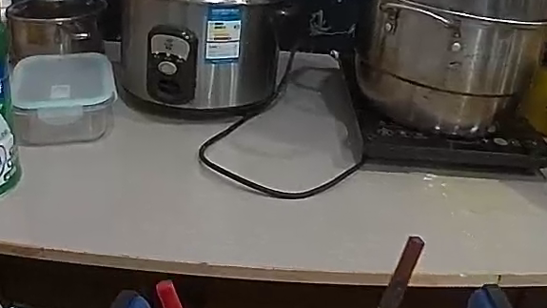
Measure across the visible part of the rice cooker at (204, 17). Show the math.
True span: about 22.5 cm
Endpoints: (120, 10), (276, 24)
Span in pixels = sqrt((276 - 120)^2 + (24 - 10)^2) = 157 px
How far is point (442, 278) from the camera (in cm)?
58.7
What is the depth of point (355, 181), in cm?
73.9
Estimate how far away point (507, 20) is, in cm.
69.2
